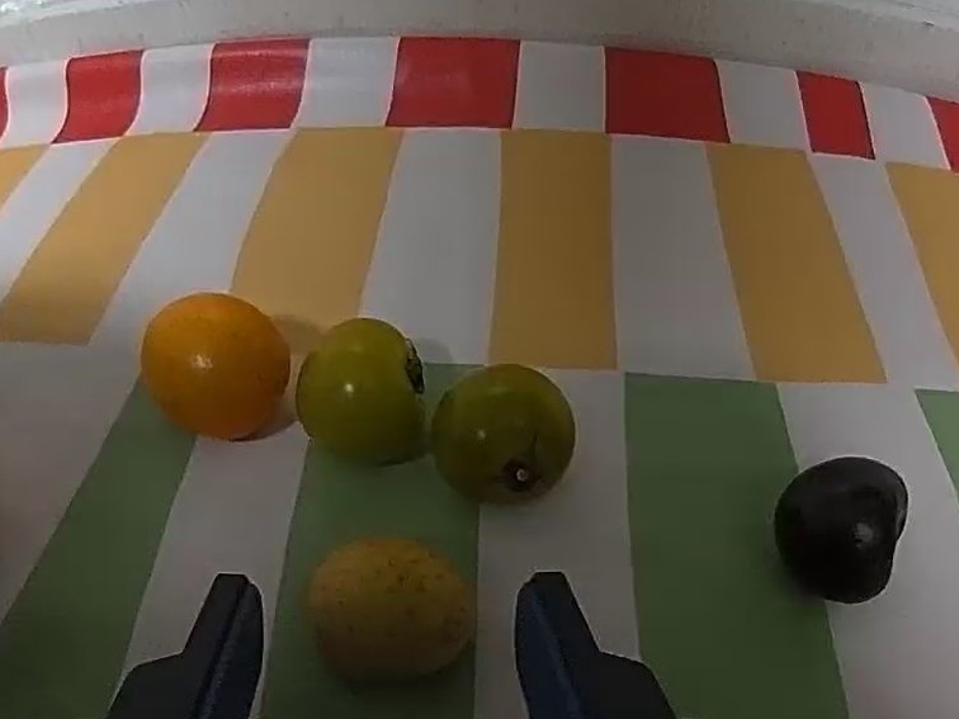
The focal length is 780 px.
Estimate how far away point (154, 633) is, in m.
0.14
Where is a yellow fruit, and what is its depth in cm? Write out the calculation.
Position in the image: (391, 610)
Edges: (308, 611), (476, 611)
Size in the image = 476 - 308 = 168 px
Physical size: about 2.8 cm
Distance from the camera = focal length * physical size / size in the image = 780 * 2.8 / 168 = 13.0 cm
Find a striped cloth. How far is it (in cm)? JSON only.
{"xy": [757, 273], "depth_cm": 19.9}
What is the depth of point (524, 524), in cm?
15.5
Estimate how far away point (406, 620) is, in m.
0.12
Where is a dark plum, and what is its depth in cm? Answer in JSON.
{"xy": [841, 526], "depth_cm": 12.5}
